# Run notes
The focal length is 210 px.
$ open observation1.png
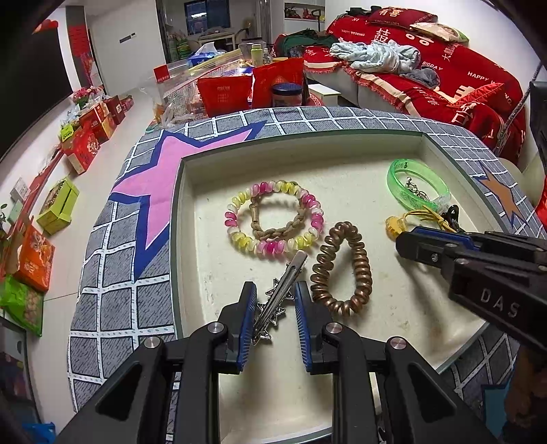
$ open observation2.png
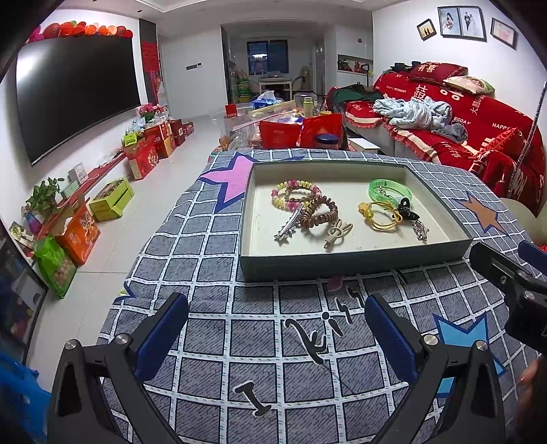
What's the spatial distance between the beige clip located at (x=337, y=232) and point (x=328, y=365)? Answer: 6.0 in.
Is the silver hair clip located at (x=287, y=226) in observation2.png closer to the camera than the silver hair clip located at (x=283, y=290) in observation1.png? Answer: No.
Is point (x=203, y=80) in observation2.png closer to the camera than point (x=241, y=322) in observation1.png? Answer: No.
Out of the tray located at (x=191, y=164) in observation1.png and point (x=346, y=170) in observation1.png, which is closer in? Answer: The tray located at (x=191, y=164) in observation1.png.
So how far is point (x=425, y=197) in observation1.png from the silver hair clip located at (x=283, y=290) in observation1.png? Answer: 6.3 in.
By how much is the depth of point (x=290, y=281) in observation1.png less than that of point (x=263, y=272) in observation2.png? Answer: 2.7 in.
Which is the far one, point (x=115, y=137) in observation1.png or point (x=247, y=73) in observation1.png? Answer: Point (x=115, y=137) in observation1.png.
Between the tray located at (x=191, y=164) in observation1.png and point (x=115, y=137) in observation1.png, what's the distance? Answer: 89.9 in.
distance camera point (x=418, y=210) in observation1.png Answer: 6.1 in.
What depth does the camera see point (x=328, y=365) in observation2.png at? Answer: 5.5 in.
